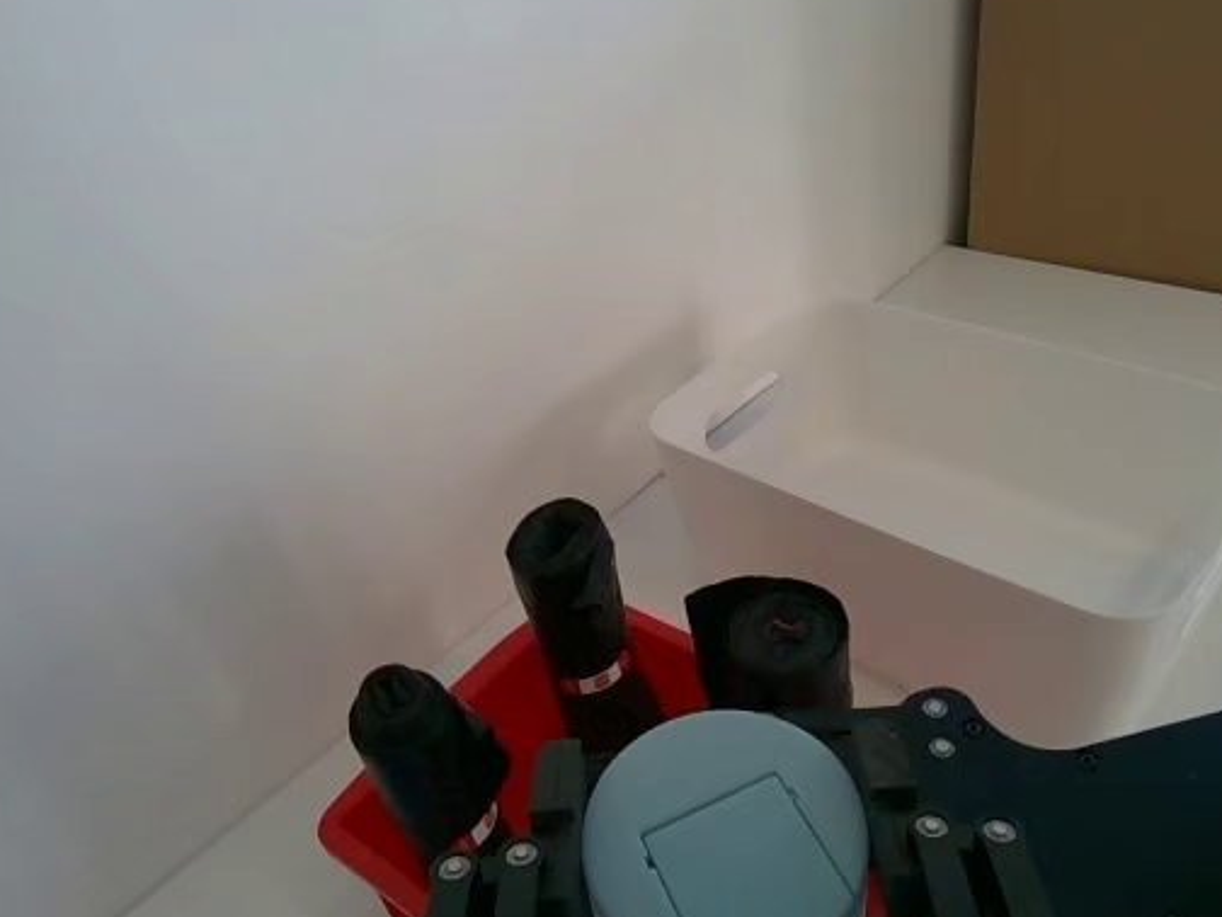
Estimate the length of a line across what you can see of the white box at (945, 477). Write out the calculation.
Physical size ≈ 22.2 cm
Opposite edges: (862, 666), (1009, 335)
Size in the image = √((1009 - 862)² + (666 - 335)²) = 362 px
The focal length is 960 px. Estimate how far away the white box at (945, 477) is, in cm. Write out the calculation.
Depth = focal length · physical size / size in the image = 960 · 22.2 / 362 = 58.9 cm
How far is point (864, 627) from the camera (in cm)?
51.0
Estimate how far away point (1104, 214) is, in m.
0.89
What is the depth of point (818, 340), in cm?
65.8
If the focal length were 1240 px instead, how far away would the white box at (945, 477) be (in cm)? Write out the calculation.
Depth = focal length · physical size / size in the image = 1240 · 22.2 / 362 = 76.0 cm
